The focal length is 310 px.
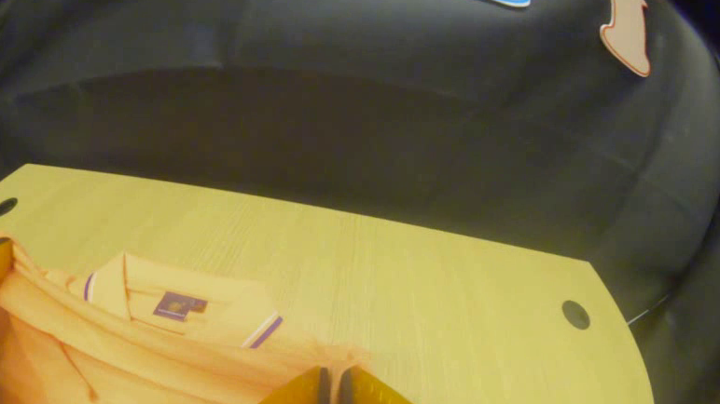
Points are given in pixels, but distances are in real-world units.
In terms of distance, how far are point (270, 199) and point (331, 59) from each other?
0.212 metres

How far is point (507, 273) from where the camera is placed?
1.095ft

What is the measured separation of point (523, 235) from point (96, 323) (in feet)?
1.771

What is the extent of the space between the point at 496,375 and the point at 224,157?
41.2 cm

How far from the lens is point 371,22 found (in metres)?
0.289

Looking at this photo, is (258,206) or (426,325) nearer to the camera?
(426,325)

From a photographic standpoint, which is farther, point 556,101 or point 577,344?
point 556,101

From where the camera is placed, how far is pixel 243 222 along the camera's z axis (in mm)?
317

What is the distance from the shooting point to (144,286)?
0.644 ft

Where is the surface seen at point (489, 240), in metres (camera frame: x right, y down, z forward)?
(0.185, 0.057, 0.394)

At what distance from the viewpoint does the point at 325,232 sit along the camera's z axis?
0.332 m

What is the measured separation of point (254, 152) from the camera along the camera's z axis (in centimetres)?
35.8

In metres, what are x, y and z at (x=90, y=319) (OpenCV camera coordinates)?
(-0.207, 0.094, 0.141)

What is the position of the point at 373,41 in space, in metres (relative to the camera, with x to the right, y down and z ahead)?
(0.020, -0.213, 0.300)

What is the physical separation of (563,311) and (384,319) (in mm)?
246

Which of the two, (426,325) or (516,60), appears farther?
(516,60)

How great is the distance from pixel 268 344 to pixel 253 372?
0.108 ft

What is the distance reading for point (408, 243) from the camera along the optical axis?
0.347 metres

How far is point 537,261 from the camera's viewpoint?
37.5cm

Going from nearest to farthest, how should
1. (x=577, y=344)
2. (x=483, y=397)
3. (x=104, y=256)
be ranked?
(x=483, y=397)
(x=104, y=256)
(x=577, y=344)

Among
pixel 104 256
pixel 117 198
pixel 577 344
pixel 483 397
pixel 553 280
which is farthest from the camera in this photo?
pixel 553 280

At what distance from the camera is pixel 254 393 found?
143 mm

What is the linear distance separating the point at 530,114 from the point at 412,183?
0.650ft
